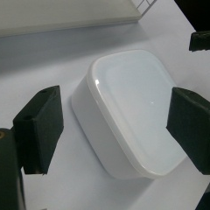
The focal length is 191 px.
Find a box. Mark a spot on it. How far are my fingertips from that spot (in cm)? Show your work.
Where the fingertips would meet: pixel (111, 96), depth ≈ 10.8 cm
Box: pixel (132, 108), depth ≈ 17.5 cm
Forward = object depth - fingertip depth = 17.5 - 10.8 = 6.7 cm
Right of the fingertips ≈ 2.2 cm
Down from the fingertips ≈ 0.8 cm
Total distance = √(forward² + right² + down²) = √(6.7² + 2.2² + 0.8²) = 7.1 cm
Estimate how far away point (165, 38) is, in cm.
40.7
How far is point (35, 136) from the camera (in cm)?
7.4
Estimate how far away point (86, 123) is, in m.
0.197
